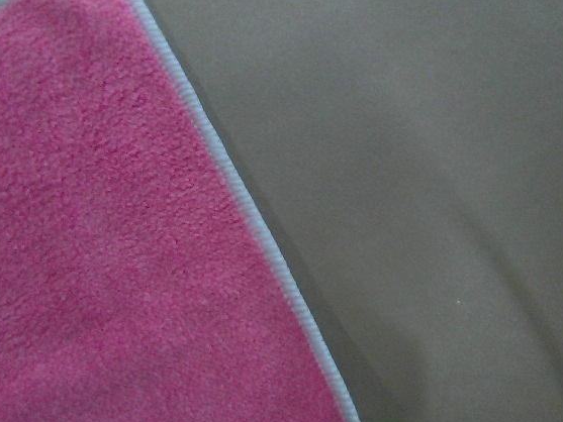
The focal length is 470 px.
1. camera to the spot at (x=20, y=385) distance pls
Roughly 17 centimeters
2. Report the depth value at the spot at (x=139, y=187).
Roughly 17 centimeters
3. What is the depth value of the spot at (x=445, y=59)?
Roughly 17 centimeters
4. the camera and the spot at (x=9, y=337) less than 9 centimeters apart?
No
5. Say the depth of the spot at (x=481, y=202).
Roughly 17 centimeters
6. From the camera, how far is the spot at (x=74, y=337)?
Roughly 17 centimeters
